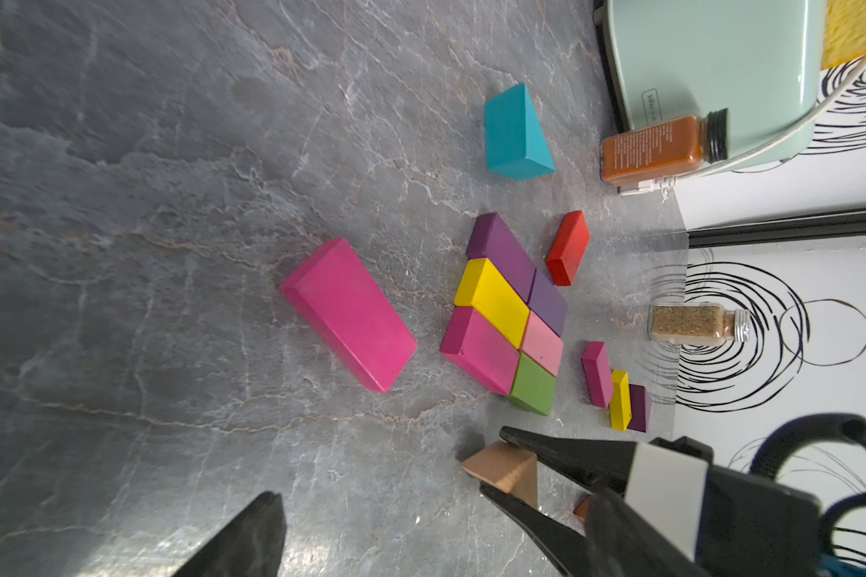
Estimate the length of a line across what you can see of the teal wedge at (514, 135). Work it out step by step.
True size ≈ 3.5 cm
Edges: (485, 146), (540, 126)
Apparent size = √((540 − 485)² + (146 − 126)²) = 59 px
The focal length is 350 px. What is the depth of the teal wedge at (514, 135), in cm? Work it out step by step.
Depth = focal length × true size / apparent size = 350 × 3.5 / 59 = 20.8 cm
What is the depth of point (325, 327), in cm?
13.7
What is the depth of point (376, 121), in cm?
16.8
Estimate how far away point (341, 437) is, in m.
0.157
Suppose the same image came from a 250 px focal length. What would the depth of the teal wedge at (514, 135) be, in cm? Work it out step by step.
Depth = focal length × true size / apparent size = 250 × 3.5 / 59 = 14.8 cm
